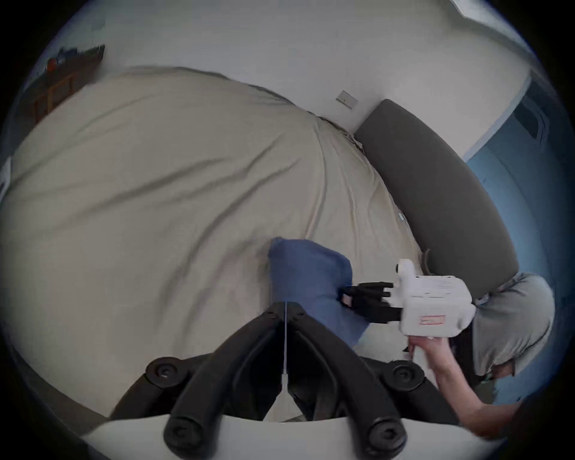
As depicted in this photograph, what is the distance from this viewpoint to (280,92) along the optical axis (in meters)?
0.958

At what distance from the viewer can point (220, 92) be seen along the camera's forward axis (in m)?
0.575

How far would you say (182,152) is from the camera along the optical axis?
29.9 cm

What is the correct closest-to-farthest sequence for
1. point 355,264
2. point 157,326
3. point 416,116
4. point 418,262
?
point 157,326 → point 355,264 → point 418,262 → point 416,116

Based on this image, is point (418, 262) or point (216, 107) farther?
point (418, 262)

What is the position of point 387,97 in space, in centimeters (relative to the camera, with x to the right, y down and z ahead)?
(83.1, -111.9, 97.3)

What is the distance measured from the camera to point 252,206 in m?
0.324

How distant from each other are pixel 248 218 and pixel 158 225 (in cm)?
15.6

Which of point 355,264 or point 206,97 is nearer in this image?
point 355,264

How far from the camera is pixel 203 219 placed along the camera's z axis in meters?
0.255

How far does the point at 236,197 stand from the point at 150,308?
0.239m

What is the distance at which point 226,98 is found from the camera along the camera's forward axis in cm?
55.9

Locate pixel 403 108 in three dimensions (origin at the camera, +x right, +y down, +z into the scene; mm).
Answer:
(842, -890, 831)

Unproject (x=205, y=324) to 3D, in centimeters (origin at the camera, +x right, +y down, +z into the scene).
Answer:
(-10.5, 12.0, 18.1)

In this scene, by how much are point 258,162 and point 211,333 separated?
38.2 cm

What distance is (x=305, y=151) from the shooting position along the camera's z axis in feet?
1.926

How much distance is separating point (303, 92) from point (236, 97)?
63.5 cm

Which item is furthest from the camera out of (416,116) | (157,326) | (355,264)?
(416,116)

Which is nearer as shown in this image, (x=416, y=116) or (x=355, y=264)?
(x=355, y=264)

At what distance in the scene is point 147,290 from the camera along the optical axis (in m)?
0.160

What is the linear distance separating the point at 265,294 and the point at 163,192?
0.242 m

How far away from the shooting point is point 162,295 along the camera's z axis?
0.554 ft

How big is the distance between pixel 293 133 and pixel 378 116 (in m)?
0.951
